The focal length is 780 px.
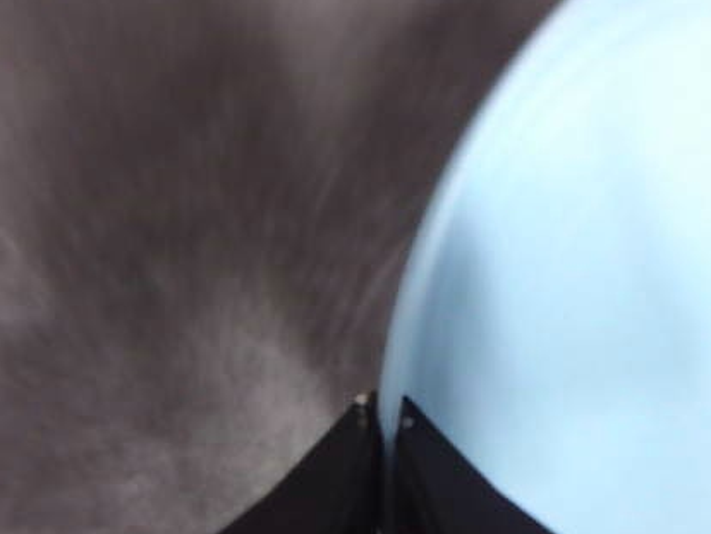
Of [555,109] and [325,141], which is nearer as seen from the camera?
[555,109]

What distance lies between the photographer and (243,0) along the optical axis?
19.9 centimetres

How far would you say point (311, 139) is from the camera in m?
0.196

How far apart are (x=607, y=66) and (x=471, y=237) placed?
46 millimetres

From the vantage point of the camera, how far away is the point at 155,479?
185 millimetres

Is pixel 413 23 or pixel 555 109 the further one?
pixel 413 23

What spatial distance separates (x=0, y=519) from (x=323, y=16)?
0.143 metres

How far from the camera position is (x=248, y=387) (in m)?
0.188

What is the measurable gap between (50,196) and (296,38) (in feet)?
0.234

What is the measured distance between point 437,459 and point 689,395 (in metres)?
0.096

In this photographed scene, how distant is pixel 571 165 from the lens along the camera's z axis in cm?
15.8

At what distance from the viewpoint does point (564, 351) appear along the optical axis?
0.163 meters

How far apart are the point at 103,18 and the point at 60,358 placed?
8.4 centimetres

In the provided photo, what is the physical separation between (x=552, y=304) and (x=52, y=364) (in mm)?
115

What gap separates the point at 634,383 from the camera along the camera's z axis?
0.171 metres

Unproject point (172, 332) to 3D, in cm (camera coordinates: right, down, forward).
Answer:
(-4.4, 1.6, 18.9)

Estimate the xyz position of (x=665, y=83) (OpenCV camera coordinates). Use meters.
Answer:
(0.066, -0.039, 0.163)

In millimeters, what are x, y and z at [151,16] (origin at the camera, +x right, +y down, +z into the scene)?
(-51, -63, 197)

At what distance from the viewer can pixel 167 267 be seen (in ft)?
0.624

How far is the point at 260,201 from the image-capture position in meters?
0.193

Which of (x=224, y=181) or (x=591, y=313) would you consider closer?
(x=591, y=313)
